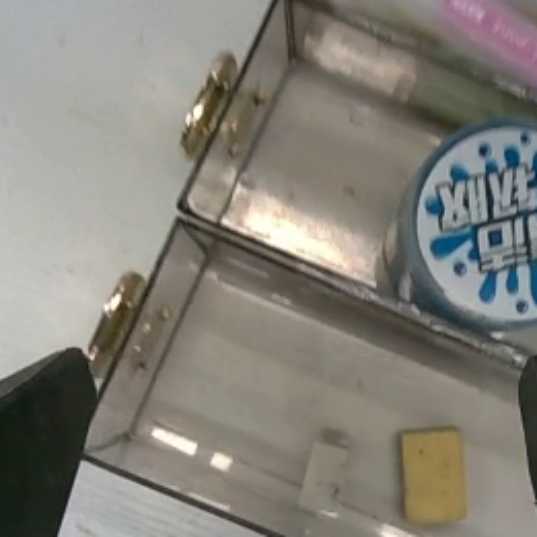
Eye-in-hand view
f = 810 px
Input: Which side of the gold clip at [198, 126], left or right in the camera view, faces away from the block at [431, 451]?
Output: Left.
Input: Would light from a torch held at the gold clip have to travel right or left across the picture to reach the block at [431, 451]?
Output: Right.
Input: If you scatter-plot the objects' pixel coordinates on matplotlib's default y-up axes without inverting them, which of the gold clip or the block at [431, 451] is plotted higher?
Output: The block.
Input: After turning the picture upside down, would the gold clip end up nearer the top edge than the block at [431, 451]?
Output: No.
